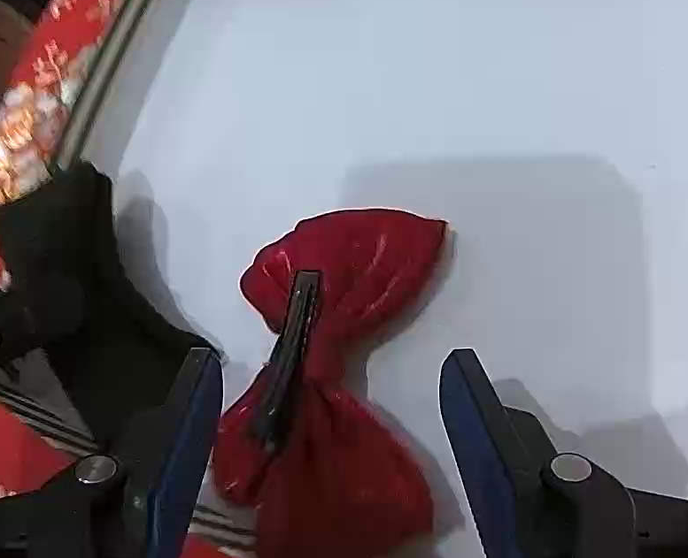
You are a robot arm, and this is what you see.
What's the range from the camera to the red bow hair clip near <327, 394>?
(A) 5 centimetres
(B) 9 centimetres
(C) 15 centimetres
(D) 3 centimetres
C

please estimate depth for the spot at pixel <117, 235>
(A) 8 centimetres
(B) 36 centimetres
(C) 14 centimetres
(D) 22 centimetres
D

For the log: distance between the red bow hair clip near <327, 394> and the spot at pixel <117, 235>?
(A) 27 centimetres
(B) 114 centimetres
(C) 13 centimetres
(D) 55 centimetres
C

